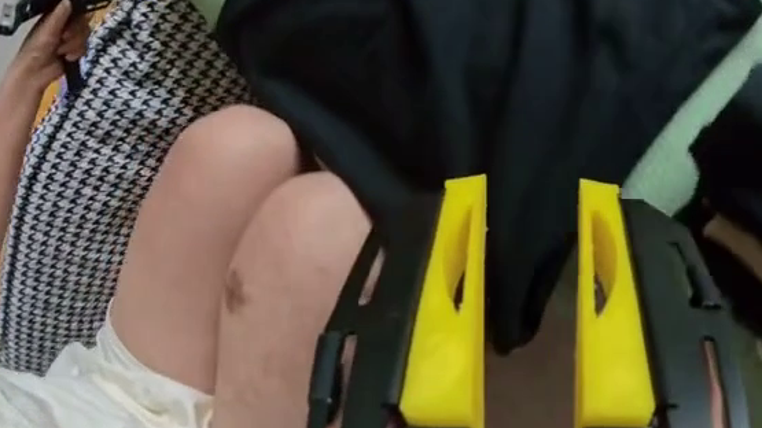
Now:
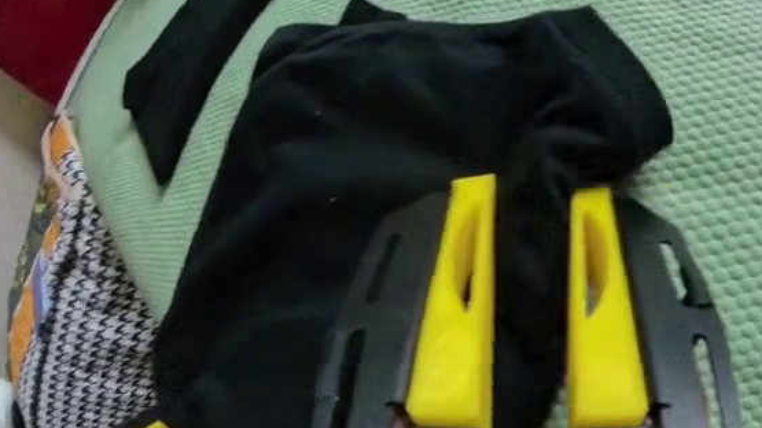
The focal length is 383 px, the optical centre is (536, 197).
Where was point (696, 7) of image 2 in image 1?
out of view
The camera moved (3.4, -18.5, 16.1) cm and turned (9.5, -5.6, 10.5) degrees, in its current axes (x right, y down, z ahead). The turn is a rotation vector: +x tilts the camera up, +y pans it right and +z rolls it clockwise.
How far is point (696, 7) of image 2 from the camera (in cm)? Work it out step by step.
Match in image 1: out of view, so can't triangulate
Depth by eye ≈ 17.8 cm
